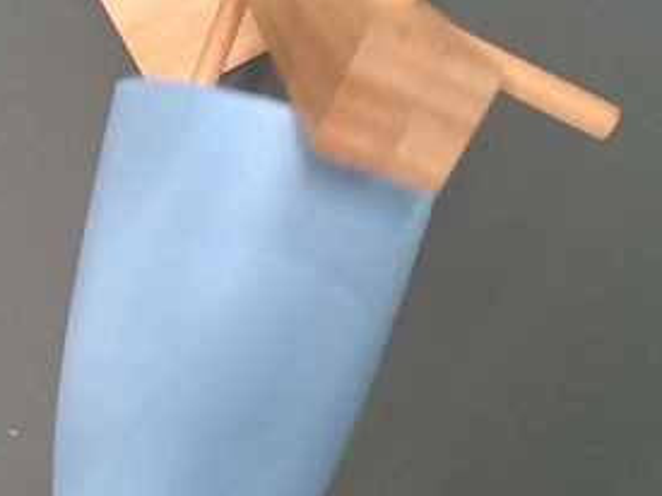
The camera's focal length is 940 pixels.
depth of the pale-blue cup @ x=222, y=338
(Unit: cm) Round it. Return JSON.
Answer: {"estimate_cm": 19}
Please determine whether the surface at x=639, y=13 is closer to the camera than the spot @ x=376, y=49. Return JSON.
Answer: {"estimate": false}
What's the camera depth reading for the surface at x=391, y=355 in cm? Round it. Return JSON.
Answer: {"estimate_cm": 60}
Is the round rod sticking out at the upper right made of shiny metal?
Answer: No, the rod looks like it is made of light brown wood.
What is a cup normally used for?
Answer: A cup is normally used for holding drinks.
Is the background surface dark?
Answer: Yes, it is dark grey.
